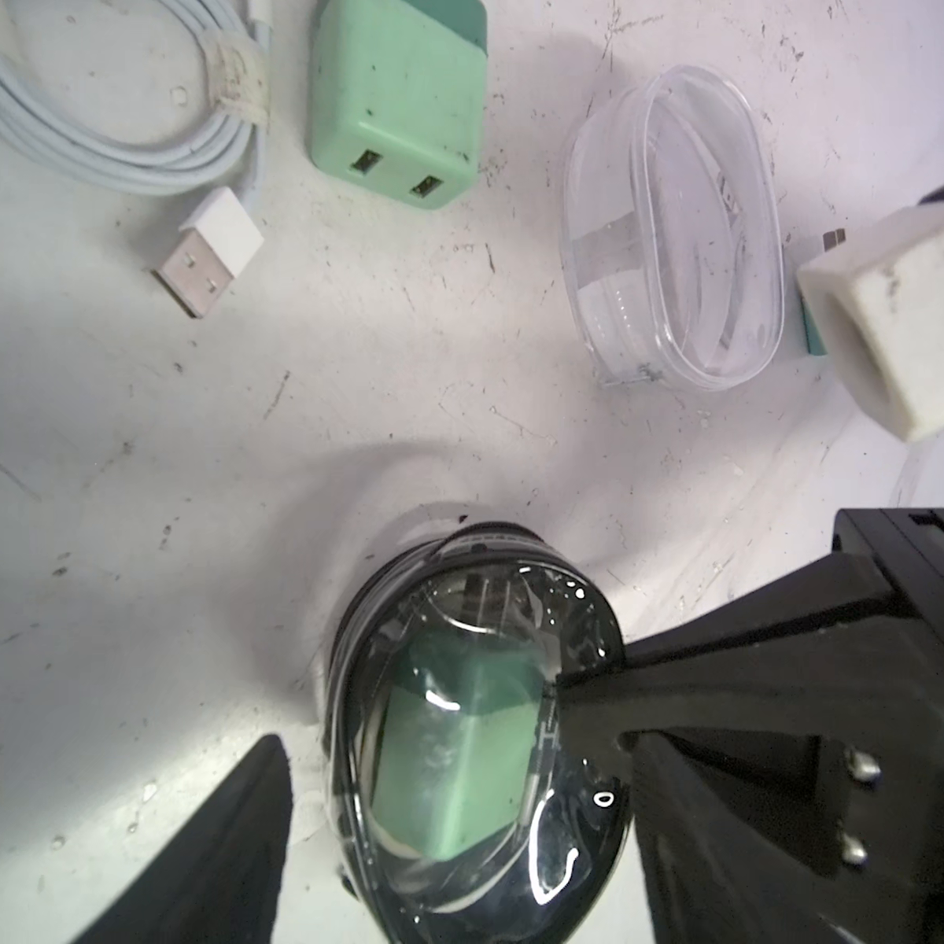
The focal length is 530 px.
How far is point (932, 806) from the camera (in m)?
0.10
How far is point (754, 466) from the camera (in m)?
0.27
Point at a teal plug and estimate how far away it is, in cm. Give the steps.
Location: (400, 53)
Edges: (311, 100), (484, 105)
Span in pixels = √((484 - 311)² + (105 - 100)²) = 173 px
Real span ≈ 4.4 cm
Distance from the camera = focal length · real span / span in pixels = 530 · 4.4 / 173 = 13.5 cm
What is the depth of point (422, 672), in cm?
12.1
